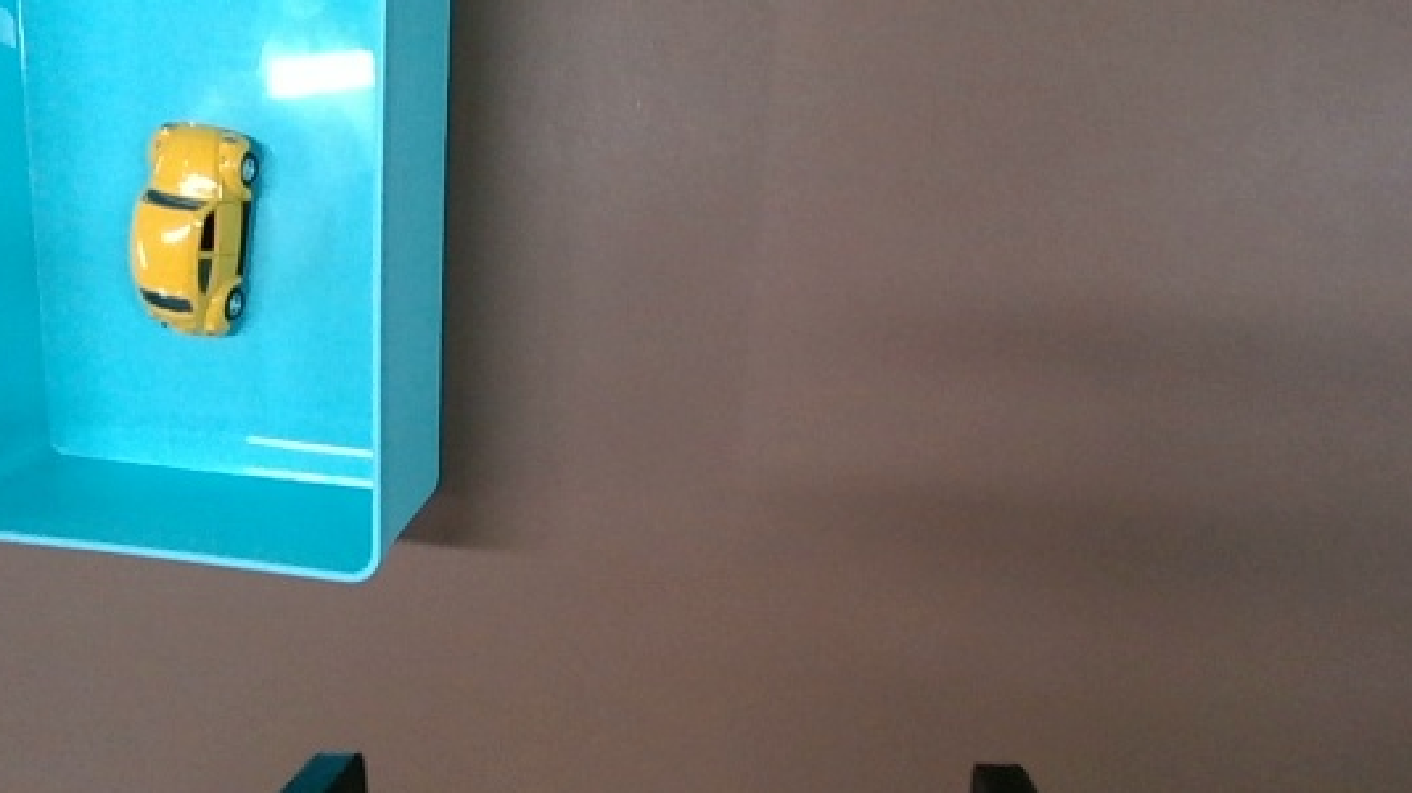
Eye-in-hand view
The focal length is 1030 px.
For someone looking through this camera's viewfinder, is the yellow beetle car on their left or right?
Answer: left
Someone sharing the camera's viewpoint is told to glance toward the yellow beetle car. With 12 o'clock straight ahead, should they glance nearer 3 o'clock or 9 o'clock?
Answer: 9 o'clock
